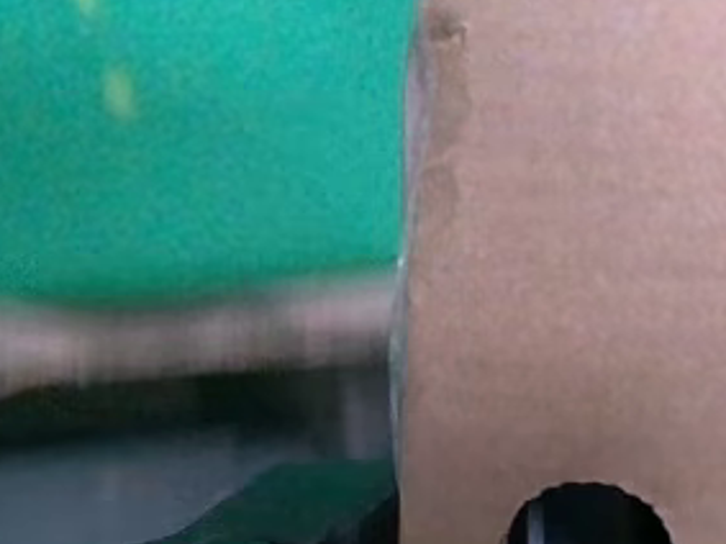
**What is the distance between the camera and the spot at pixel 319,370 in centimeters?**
61.5 centimeters.

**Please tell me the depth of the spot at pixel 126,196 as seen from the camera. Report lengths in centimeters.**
59.4 centimeters.

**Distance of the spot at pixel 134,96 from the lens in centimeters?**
59.6 centimeters.

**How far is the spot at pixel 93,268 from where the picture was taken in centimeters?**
59.1 centimeters.

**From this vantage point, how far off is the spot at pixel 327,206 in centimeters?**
61.2 centimeters.

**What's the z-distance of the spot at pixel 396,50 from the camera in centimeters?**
62.0 centimeters.

